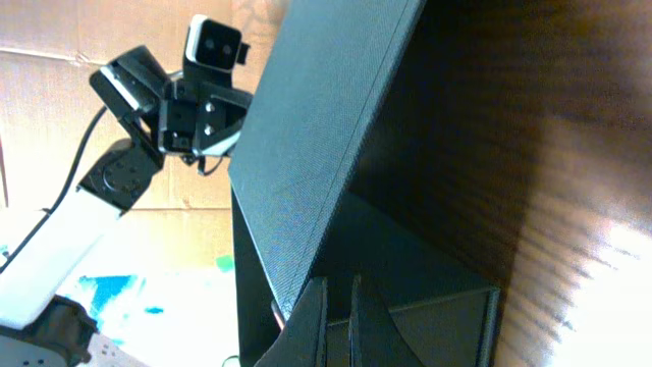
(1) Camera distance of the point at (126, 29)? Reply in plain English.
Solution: Close to 31.7 inches.
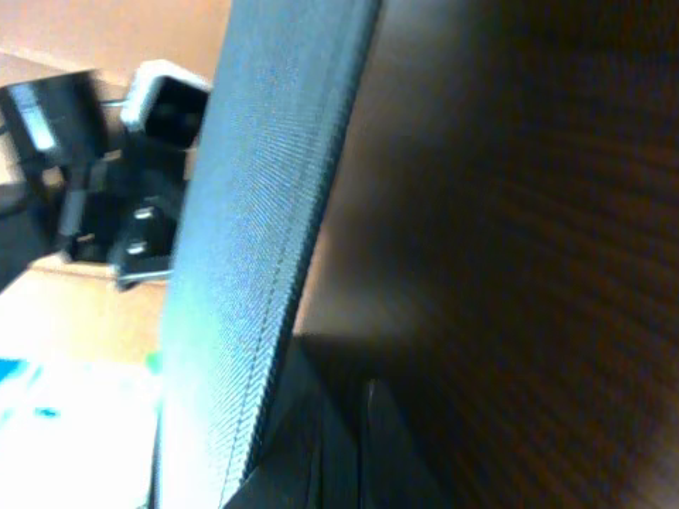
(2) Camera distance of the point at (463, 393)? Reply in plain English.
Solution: Close to 5.6 inches.
